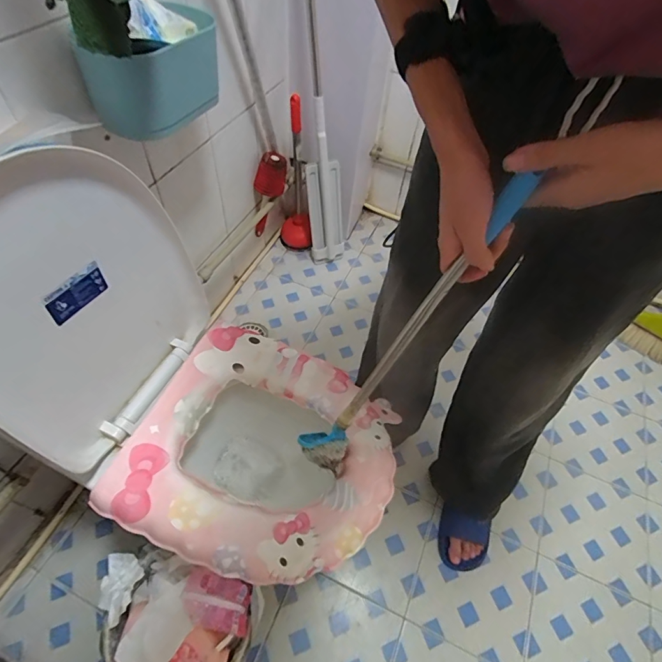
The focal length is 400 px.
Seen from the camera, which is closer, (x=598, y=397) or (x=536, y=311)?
(x=536, y=311)

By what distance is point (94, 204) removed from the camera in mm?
513

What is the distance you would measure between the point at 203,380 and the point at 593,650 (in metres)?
0.999

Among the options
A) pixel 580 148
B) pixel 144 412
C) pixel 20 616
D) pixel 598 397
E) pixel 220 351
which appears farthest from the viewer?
pixel 598 397

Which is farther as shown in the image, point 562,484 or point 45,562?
point 562,484

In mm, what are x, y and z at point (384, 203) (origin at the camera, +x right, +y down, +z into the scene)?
(226, -534, 1687)

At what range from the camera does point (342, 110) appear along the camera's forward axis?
120.3 centimetres

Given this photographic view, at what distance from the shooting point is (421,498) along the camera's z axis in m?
1.018

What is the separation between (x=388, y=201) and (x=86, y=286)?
4.479ft

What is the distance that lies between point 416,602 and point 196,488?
600mm

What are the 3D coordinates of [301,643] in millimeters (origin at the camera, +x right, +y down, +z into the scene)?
(-62, 650, 835)

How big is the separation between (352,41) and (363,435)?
1.051 m

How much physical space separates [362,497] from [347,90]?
1.108 m

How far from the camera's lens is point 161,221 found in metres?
0.620

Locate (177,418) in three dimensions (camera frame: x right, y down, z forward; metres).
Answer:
(-0.258, 0.147, 0.676)

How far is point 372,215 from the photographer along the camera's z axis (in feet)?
5.549

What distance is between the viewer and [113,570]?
26.09 inches

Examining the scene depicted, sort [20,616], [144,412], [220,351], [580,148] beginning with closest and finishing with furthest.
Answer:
[580,148], [144,412], [220,351], [20,616]

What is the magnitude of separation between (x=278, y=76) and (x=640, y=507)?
61.44 inches

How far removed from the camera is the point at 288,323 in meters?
1.331

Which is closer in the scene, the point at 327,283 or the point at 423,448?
the point at 423,448

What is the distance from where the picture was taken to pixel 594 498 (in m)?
1.064

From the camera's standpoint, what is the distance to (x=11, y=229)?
427 millimetres
